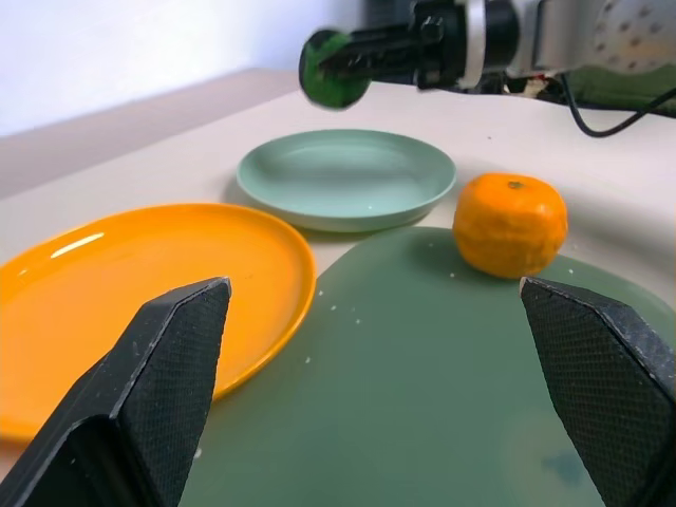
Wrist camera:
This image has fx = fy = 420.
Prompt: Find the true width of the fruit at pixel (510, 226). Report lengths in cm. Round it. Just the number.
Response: 6

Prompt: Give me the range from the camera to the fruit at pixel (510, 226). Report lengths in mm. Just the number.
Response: 238

